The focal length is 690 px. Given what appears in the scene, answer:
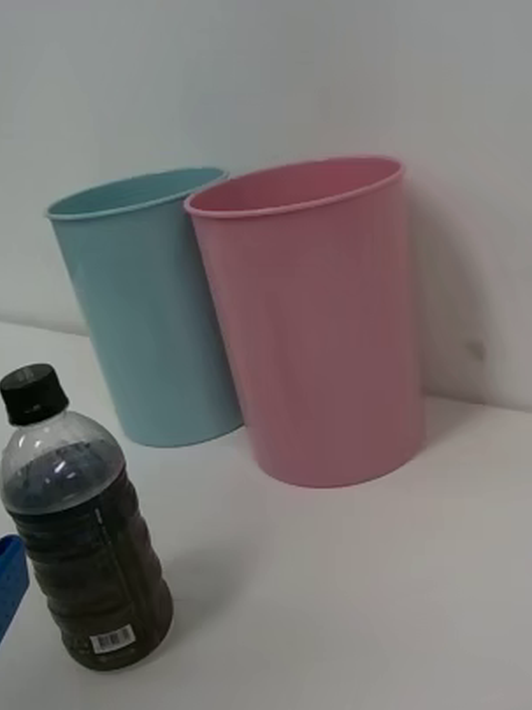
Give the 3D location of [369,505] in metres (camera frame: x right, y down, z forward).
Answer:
(0.075, 0.109, 0.502)

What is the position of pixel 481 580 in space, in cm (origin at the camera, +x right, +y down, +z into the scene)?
(13.1, 13.7, 41.5)

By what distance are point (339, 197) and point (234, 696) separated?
29.8 centimetres

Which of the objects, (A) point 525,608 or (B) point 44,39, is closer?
(A) point 525,608

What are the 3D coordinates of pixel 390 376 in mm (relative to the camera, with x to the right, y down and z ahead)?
(91, 16, 506)

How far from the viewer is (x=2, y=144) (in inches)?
34.00

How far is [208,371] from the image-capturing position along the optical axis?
1.973 feet

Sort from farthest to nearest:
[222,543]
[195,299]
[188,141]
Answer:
[188,141], [195,299], [222,543]

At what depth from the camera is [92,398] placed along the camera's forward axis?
75.5 cm

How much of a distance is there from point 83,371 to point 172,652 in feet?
1.554

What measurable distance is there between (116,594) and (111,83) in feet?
1.706

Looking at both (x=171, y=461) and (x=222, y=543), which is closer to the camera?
(x=222, y=543)

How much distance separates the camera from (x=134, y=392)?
613 mm

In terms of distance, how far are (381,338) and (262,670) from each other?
231 millimetres

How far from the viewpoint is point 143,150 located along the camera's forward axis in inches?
28.20

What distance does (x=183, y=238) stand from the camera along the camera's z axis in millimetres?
552

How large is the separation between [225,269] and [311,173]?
0.145 metres

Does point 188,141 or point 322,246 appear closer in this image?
point 322,246

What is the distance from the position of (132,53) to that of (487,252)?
0.391 meters

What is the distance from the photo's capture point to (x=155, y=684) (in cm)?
39.3

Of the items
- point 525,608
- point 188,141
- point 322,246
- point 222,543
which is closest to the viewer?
point 525,608

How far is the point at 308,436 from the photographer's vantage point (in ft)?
1.682

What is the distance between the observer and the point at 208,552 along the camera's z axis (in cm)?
48.8
